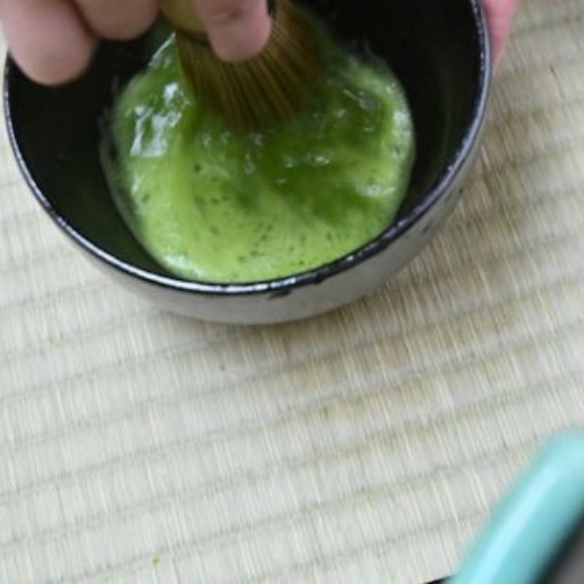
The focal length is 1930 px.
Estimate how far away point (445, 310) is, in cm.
50.3
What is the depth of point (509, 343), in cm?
49.9
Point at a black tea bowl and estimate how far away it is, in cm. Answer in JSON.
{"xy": [365, 10], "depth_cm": 51.3}
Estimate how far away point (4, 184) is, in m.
0.53
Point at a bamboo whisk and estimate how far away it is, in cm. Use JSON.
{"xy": [255, 74], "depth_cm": 48.9}
